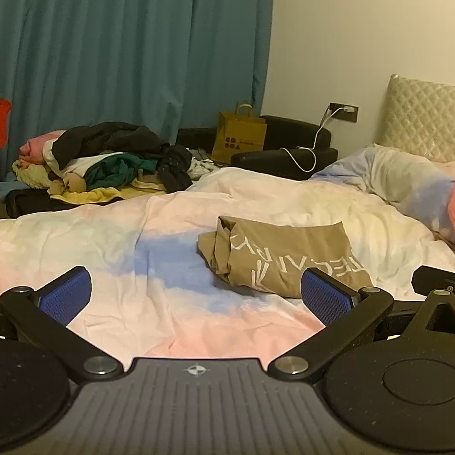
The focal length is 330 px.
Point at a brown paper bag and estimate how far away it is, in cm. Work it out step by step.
Pixel: (241, 132)
Edges: (217, 130), (264, 138)
Span in pixels = √((264 - 217)² + (138 - 130)²) = 48 px
True span ≈ 27.3 cm
Distance from the camera = focal length × true span / span in pixels = 330 × 27.3 / 48 = 187.7 cm
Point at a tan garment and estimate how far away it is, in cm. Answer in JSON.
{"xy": [263, 257], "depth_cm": 48.5}
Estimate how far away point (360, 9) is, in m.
1.430
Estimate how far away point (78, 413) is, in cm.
4.6
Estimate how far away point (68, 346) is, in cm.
6.6
